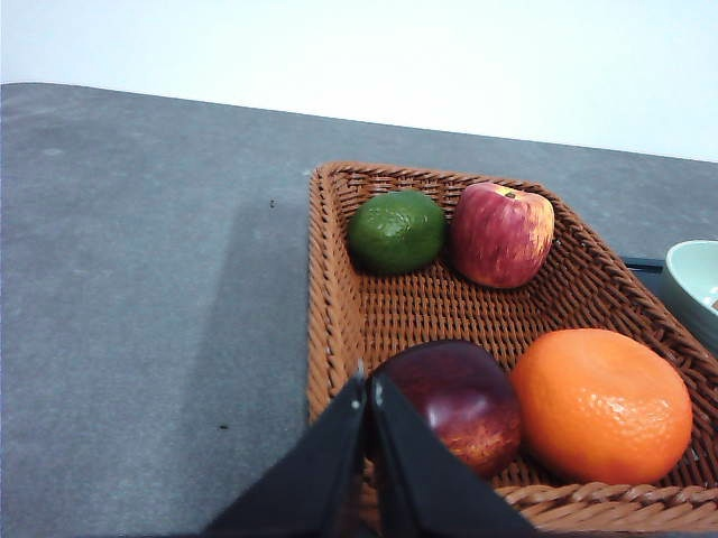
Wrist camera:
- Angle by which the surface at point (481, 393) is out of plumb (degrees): 72
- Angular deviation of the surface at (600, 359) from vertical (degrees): 81
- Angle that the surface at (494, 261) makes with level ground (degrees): 89
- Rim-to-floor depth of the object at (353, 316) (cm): 5.5
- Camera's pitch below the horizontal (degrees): 32
